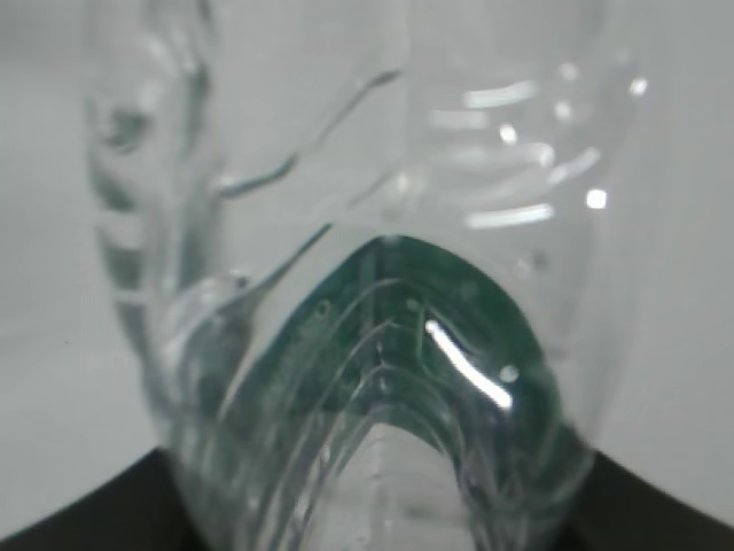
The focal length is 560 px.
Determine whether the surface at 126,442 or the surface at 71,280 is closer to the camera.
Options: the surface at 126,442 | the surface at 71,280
the surface at 71,280
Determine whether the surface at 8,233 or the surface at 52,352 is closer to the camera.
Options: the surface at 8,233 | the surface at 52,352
the surface at 8,233
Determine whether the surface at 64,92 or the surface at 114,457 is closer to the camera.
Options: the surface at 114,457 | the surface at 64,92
the surface at 64,92
